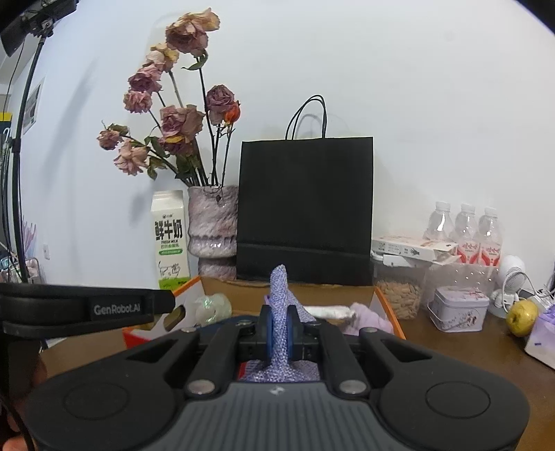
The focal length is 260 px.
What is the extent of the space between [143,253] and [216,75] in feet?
1.884

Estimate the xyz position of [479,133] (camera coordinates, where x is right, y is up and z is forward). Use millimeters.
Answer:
(442, 258, 392)

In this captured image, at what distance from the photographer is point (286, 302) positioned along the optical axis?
0.142m

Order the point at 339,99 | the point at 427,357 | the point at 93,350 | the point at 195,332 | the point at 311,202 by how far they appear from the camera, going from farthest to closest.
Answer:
1. the point at 339,99
2. the point at 311,202
3. the point at 93,350
4. the point at 195,332
5. the point at 427,357

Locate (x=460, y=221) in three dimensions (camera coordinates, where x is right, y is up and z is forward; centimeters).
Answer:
(37.9, 6.1, 43.9)

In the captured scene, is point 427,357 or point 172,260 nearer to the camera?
point 427,357

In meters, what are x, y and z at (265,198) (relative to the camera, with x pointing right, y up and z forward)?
(-0.024, 0.095, 0.468)

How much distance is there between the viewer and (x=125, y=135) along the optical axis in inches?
19.09

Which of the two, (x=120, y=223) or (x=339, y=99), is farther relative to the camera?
(x=120, y=223)

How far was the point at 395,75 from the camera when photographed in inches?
16.80

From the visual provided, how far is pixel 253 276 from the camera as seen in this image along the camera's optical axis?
1.643ft

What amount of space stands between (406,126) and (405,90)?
8.7 cm

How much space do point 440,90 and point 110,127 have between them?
76.3 cm

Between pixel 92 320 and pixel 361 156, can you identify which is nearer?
pixel 92 320

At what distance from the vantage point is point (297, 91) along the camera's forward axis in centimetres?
50.4

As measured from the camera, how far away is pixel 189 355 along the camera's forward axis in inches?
3.00

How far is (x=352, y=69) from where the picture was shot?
45.3 cm

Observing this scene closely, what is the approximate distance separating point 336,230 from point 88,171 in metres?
0.945

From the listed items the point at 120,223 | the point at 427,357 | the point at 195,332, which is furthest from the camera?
the point at 120,223

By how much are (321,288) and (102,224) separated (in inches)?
32.33

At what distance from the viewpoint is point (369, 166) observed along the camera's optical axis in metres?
0.384

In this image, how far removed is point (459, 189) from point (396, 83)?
26.6cm

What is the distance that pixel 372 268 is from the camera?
43.1cm
